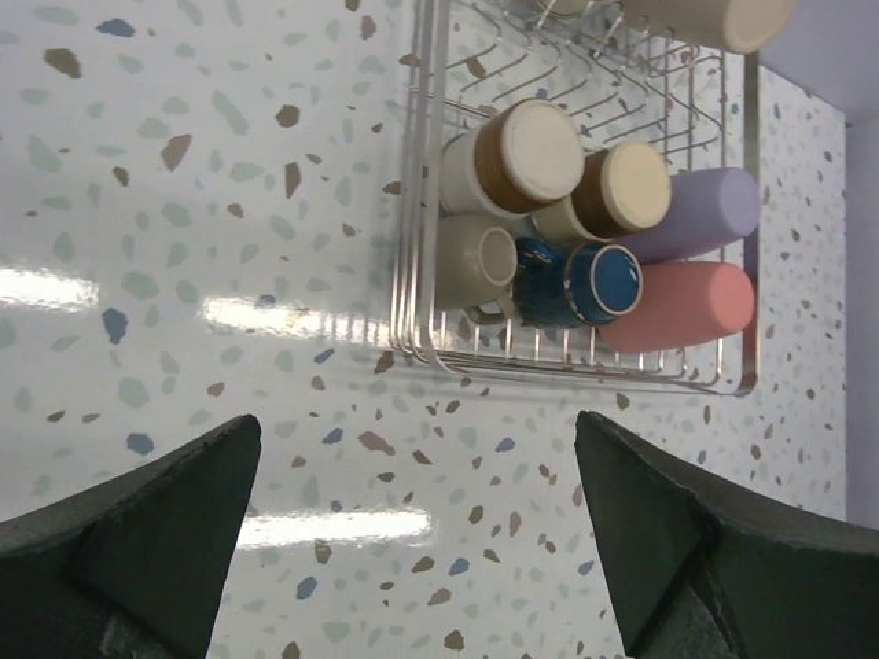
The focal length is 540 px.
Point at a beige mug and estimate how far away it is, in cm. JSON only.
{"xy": [517, 164], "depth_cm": 33.0}
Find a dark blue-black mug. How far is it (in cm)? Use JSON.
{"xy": [587, 284], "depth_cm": 36.7}
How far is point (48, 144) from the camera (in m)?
0.309
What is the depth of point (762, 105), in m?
0.657
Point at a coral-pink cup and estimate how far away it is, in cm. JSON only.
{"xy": [697, 302], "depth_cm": 39.0}
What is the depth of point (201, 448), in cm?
11.4
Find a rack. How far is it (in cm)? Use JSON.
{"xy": [629, 83], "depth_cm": 54.3}
